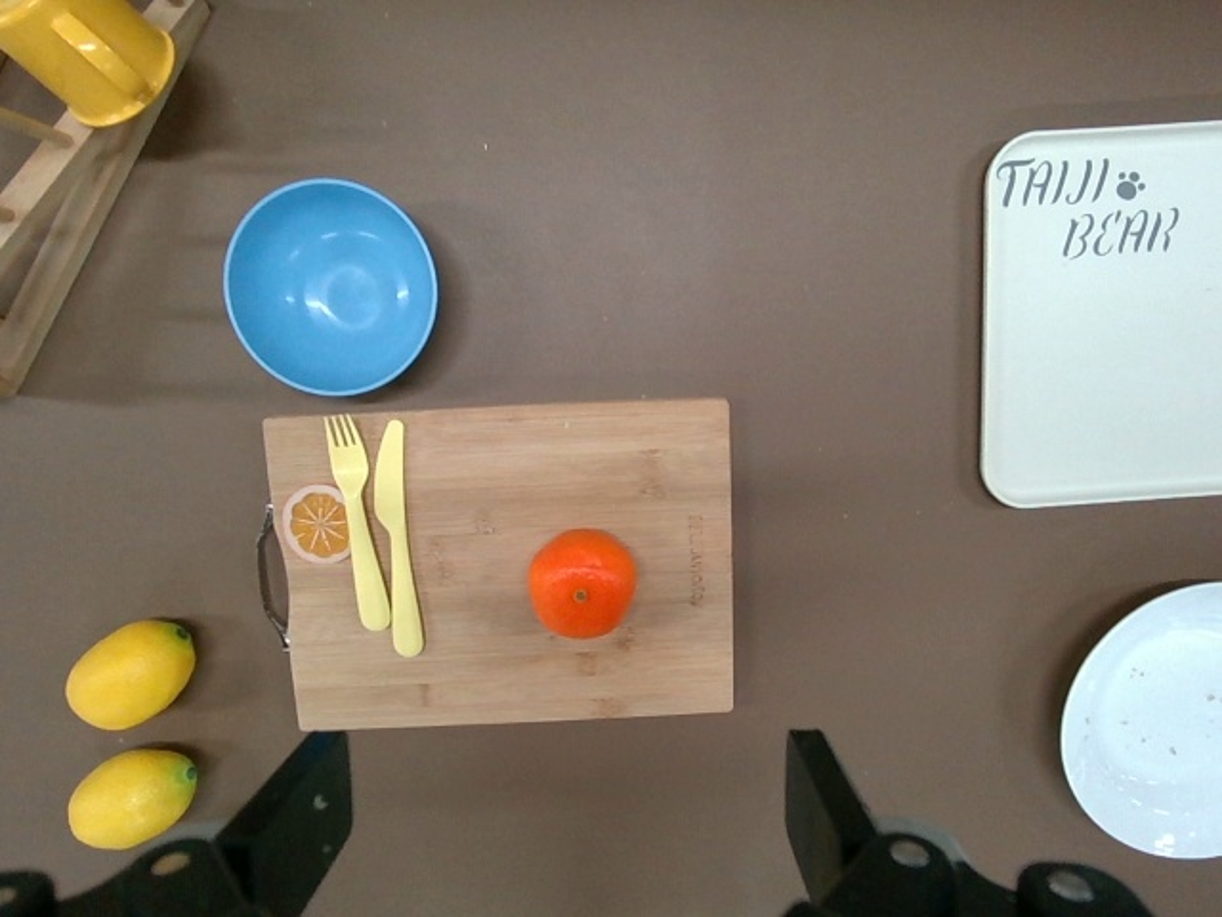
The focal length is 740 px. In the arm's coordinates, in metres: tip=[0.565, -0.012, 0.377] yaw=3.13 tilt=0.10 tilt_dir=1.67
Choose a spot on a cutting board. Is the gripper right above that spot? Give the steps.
Cutting board: pixel (503, 478)
Where the gripper would land: (596, 456)
Offset right in the picture ≈ -0.067 m
Offset up in the picture ≈ -0.015 m
Picture right, in the arm's axes = (cos(yaw), sin(yaw)) = (cos(3.13), sin(3.13)) = (-1.000, 0.012)
Picture up, in the arm's axes = (-sin(yaw), cos(yaw)) = (-0.012, -1.000)
Move = offset right × picture right + offset up × picture up = -0.067 × (-1.000, 0.012) + (-0.015) × (-0.012, -1.000) = (0.067, 0.014) m
Target = tip + move = (0.565, -0.012) + (0.067, 0.014) = (0.632, 0.002) m
Distance to move = √(0.067² + 0.014²) = 0.068 m
Lined up (within 0.02 m)? 0.068 ≥ 0.02, so no
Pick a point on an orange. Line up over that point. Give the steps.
Orange: pixel (583, 574)
Where the gripper would land: (596, 456)
Offset right in the picture ≈ -0.009 m
Offset up in the picture ≈ -0.068 m
Picture right, in the arm's axes = (cos(yaw), sin(yaw)) = (cos(3.13), sin(3.13)) = (-1.000, 0.012)
Picture up, in the arm's axes = (-sin(yaw), cos(yaw)) = (-0.012, -1.000)
Move = offset right × picture right + offset up × picture up = -0.009 × (-1.000, 0.012) + (-0.068) × (-0.012, -1.000) = (0.010, 0.068) m
Target = tip + move = (0.565, -0.012) + (0.010, 0.068) = (0.575, 0.056) m
Distance to move = √(0.010² + 0.068²) = 0.069 m
Already lined up (within 0.02 m)? 0.069 ≥ 0.02, so no
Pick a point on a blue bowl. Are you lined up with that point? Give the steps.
Blue bowl: pixel (329, 266)
Where the gripper would land: (596, 456)
Offset right in the picture ≈ -0.179 m
Offset up in the picture ≈ 0.135 m
Picture right, in the arm's axes = (cos(yaw), sin(yaw)) = (cos(3.13), sin(3.13)) = (-1.000, 0.012)
Picture up, in the arm's axes = (-sin(yaw), cos(yaw)) = (-0.012, -1.000)
Move = offset right × picture right + offset up × picture up = -0.179 × (-1.000, 0.012) + 0.135 × (-0.012, -1.000) = (0.177, -0.137) m
Target = tip + move = (0.565, -0.012) + (0.177, -0.137) = (0.742, -0.149) m
Distance to move = √(0.177² + (-0.137)²) = 0.224 m
Lined up (within 0.02 m)? 0.224 ≥ 0.02, so no
